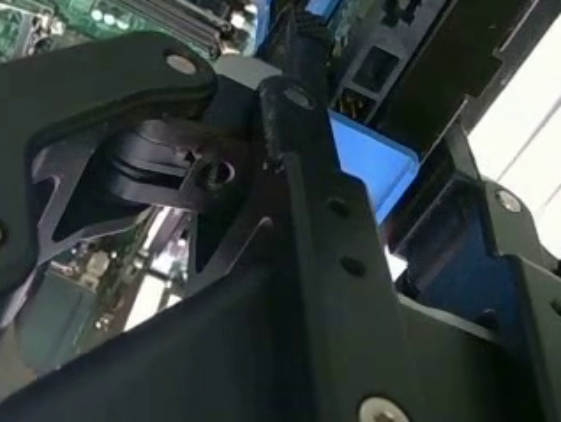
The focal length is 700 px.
In this picture, how far from the camera is pixel [406, 283]?
(A) 133 mm
(B) 78 mm
(C) 227 mm
(D) 46 mm
A
Would you say pixel [503, 29] lies more than 60 mm from where the camera is?
(A) Yes
(B) No
A
At what distance from the camera does pixel [39, 346] appear?
(A) 431 mm
(B) 905 mm
A
Tell me if pixel [369, 414] is nearer to the camera than 30 mm.
(A) Yes
(B) No
B
Estimate the distance that separates pixel [443, 223] and pixel [369, 414].
(A) 34 mm
(B) 69 mm
(C) 17 mm
(D) 138 mm
B
